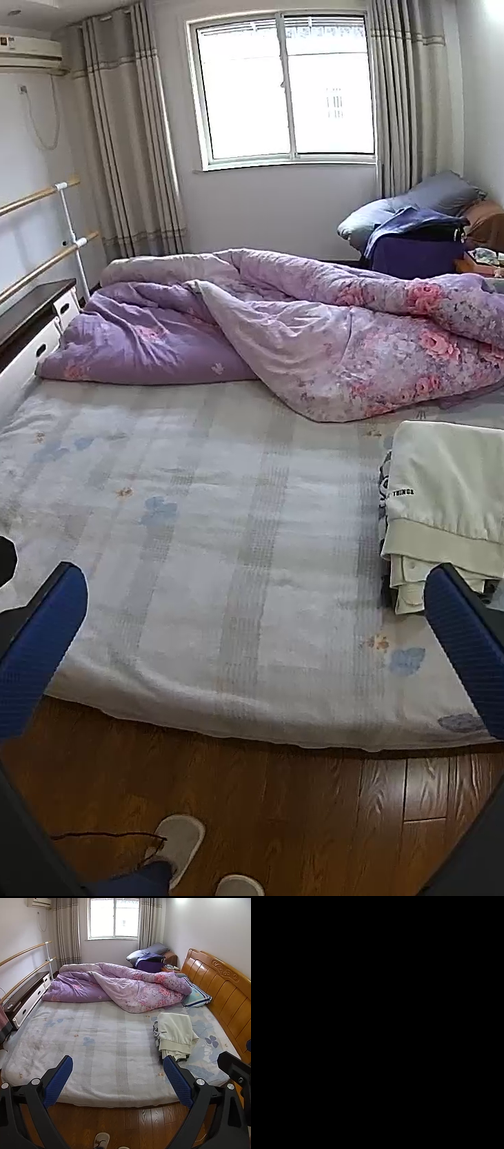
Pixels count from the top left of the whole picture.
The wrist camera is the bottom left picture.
Query: need distance the cream garment at (175, 1032) to the purple quilt at (122, 988)
Use cm. Return JSON.
Result: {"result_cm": 66.8}
Query: Estimate the camera's range to the purple quilt at (122, 988). Use cm. Return JSON.
Result: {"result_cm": 116.6}
Query: Compared with the low cabinet at (28, 998), is the cream garment at (175, 1032) closer to the camera? Return JSON.
Result: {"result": true}
Query: Estimate how far from the lens the bed at (98, 1045) is. Use cm. Return JSON.
Result: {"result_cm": 82.2}
Query: Which lies at a shorter distance from the camera: the point at (143, 1116) or the point at (209, 1082)? Return JSON.
Result: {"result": "point at (209, 1082)"}
Query: I want to know how far the point at (183, 1045) is from the camera. Use cm. Return JSON.
Result: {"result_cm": 76.3}
Query: depth check: the point at (130, 1072) beyond the point at (107, 968)? Return JSON.
Result: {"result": false}
